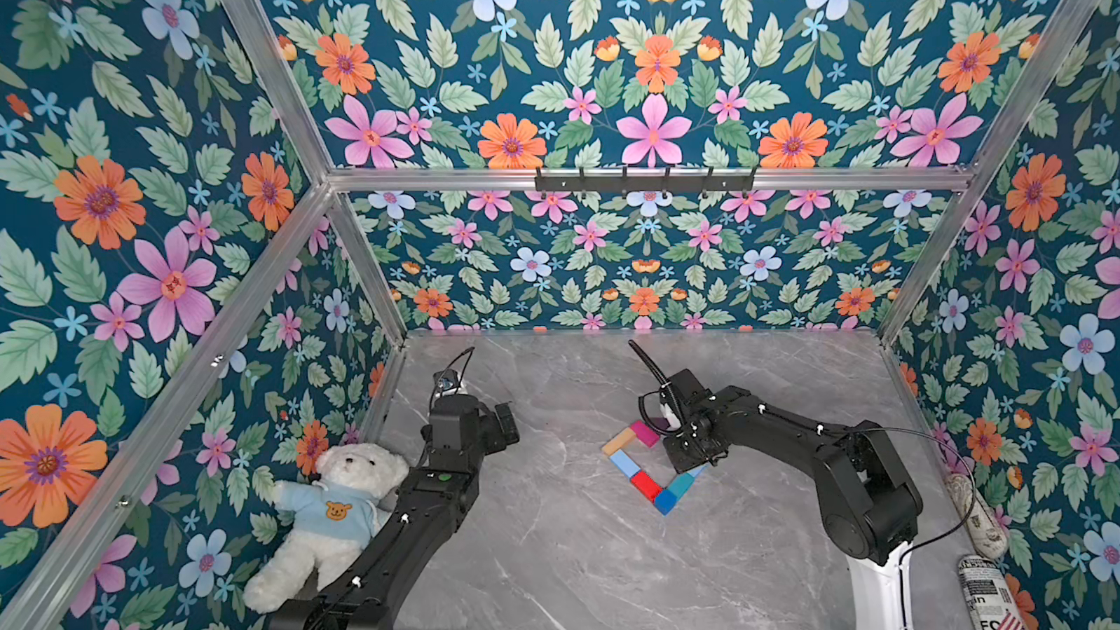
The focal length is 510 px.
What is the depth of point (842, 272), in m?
1.14
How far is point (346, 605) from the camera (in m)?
0.44
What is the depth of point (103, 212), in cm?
56.9
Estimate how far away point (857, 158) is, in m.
0.94
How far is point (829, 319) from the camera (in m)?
1.24
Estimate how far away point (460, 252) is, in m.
1.09
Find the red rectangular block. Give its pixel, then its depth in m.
(644, 483), 0.979 m
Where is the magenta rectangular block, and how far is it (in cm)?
(643, 432), 102.9 cm
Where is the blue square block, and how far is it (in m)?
(665, 500), 0.946 m
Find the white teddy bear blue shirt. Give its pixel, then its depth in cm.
(330, 513), 84.9 cm
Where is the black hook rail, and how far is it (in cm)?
(547, 178), 93.5 cm
